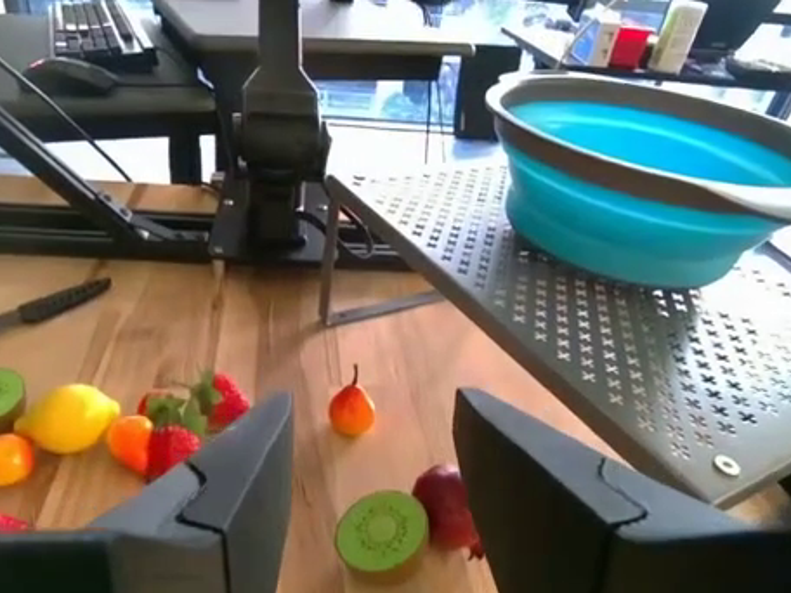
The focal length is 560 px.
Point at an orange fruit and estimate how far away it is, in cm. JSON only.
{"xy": [0, 458], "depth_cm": 32.2}
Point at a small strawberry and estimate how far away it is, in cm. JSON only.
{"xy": [224, 404], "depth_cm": 38.0}
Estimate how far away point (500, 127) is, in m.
0.313
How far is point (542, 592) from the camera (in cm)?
7.3
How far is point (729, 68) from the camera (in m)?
2.006
